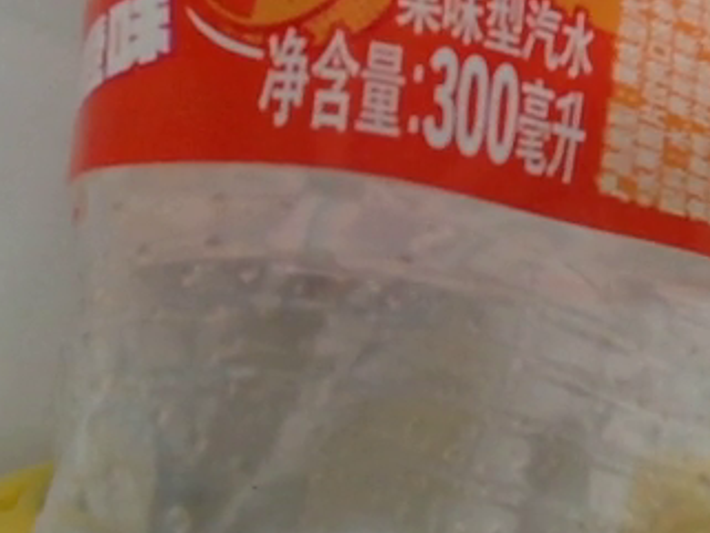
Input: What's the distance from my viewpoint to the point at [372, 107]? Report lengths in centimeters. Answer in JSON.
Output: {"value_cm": 5.8}
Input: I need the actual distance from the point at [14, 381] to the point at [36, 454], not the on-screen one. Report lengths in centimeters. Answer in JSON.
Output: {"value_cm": 0.8}
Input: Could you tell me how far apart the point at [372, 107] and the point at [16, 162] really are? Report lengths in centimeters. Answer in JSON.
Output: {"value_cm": 5.4}
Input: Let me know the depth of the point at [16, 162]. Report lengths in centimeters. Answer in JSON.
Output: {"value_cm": 9.5}
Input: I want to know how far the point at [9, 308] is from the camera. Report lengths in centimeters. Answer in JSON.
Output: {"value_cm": 9.6}
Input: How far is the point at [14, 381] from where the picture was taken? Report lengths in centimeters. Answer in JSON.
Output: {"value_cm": 9.6}
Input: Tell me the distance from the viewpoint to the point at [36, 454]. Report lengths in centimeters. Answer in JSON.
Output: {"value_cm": 9.6}
